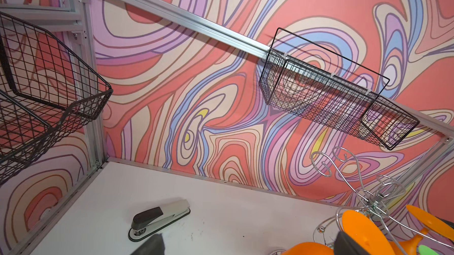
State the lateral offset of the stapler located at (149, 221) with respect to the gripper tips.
About 23.0 cm left, I think.
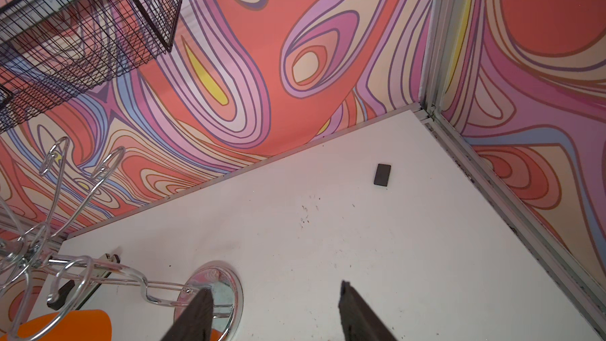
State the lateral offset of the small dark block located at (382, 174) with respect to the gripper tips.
About 23.4 cm right, I think.
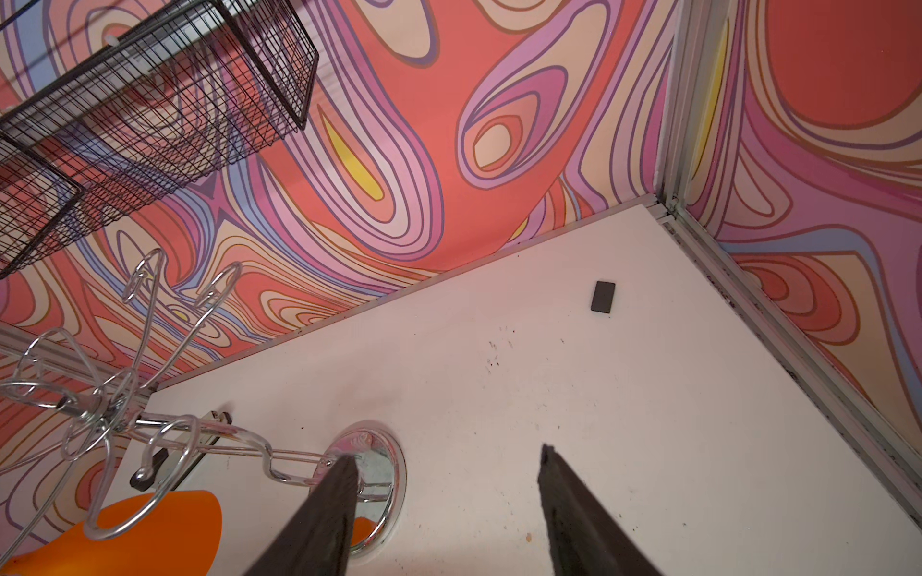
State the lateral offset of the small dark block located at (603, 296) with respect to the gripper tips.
About 23.9 cm right, I think.
